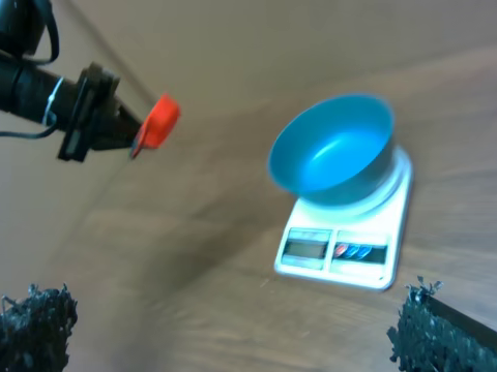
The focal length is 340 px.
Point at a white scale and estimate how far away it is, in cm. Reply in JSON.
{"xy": [341, 241], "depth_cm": 42.0}
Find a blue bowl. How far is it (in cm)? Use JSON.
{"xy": [331, 151], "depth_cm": 50.0}
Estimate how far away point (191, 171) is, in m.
0.800
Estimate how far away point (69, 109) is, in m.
0.343
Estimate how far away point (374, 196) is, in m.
0.411
